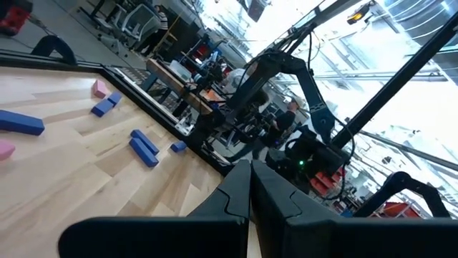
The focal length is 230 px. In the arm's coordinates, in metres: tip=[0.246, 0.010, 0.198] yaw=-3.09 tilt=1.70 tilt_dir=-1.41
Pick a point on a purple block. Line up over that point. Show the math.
Purple block: at (145, 154)
Where the gripper would land: below the picture
Offset right in the picture ~ -0.082 m
Offset up in the picture ~ 0.375 m
Picture right, in the arm's axes = (cos(yaw), sin(yaw)) = (cos(-3.09), sin(-3.09)) = (-0.999, -0.052)
Picture up, in the arm's axes = (-sin(yaw), cos(yaw)) = (0.052, -0.999)
Move = offset right * picture right + offset up * picture up = -0.082 * (-0.999, -0.052) + 0.375 * (0.052, -0.999) = (0.101, -0.370) m
Goal = tip + move = (0.246, 0.010) + (0.101, -0.370) = (0.347, -0.360) m
Length of the move = sqrt(0.101**2 + (-0.370)**2) = 0.384 m
Lined up before moving (within 0.02 m)? 0.384 >= 0.02, so no
